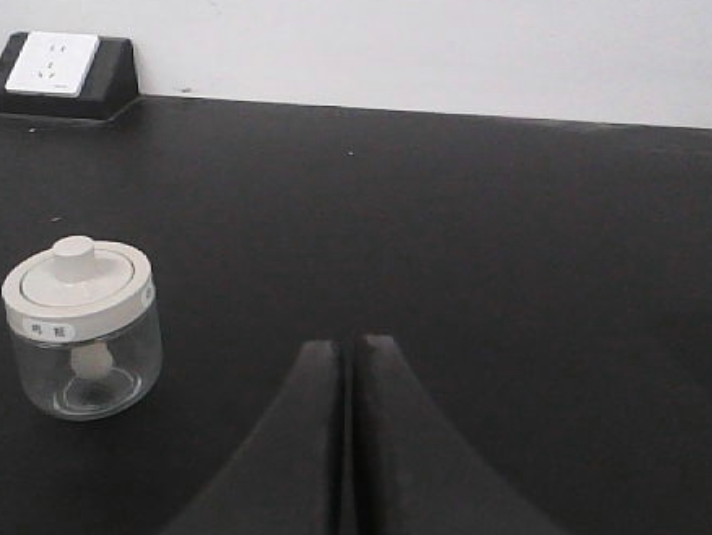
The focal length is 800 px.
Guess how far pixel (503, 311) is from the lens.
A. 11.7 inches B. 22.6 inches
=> B.
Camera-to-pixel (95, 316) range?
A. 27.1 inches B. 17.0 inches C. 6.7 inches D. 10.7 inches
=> B.
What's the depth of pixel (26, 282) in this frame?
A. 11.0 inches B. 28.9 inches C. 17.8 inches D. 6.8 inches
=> C.
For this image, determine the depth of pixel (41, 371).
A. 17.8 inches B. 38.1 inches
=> A.
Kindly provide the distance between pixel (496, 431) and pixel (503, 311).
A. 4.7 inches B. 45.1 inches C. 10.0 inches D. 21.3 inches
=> A.
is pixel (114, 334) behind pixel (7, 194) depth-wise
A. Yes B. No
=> B.
